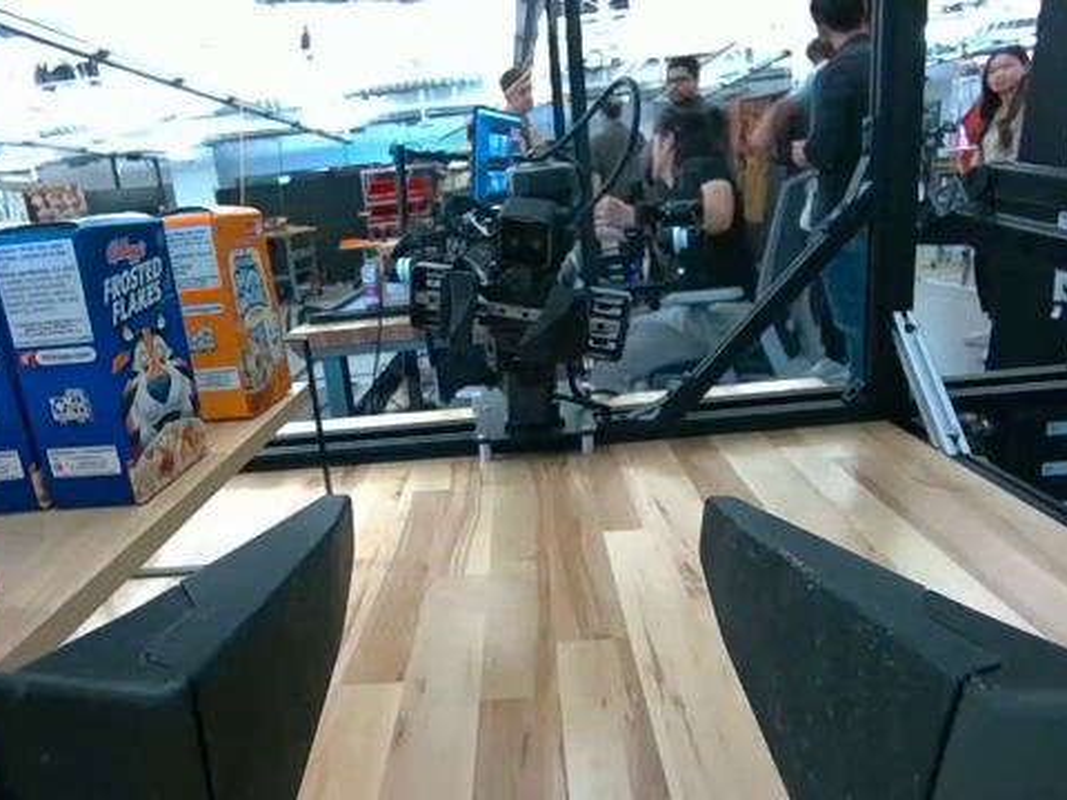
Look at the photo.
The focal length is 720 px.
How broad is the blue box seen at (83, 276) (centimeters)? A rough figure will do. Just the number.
8
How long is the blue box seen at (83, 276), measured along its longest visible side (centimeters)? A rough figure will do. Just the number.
12
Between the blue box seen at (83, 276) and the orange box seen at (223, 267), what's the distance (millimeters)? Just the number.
103
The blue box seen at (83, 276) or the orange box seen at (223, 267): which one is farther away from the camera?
orange box
